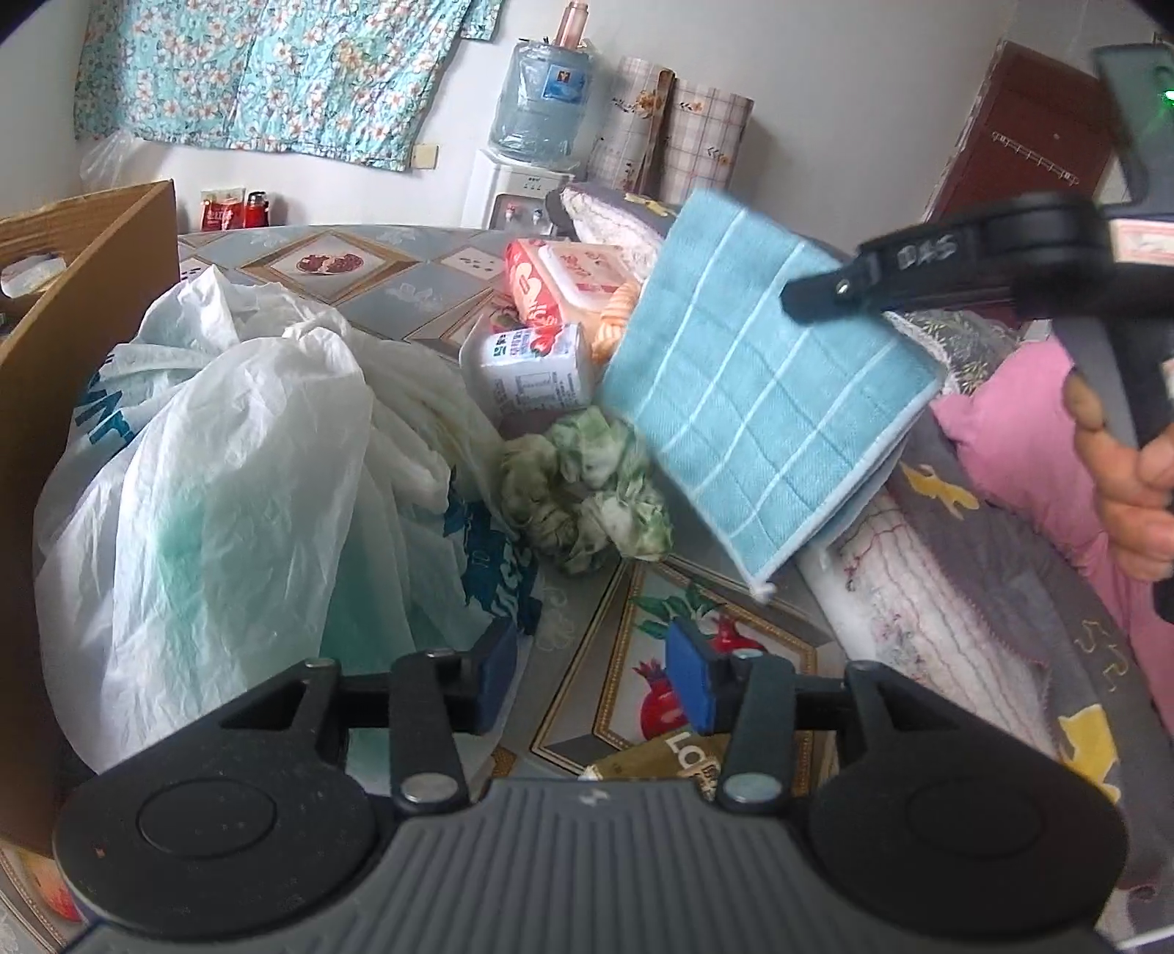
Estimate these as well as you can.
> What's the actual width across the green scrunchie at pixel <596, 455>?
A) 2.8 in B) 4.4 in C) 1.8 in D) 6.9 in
A)
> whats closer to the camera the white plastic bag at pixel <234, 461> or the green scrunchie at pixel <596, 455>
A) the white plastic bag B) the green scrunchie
A)
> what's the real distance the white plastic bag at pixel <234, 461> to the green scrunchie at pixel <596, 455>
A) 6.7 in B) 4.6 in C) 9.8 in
A)
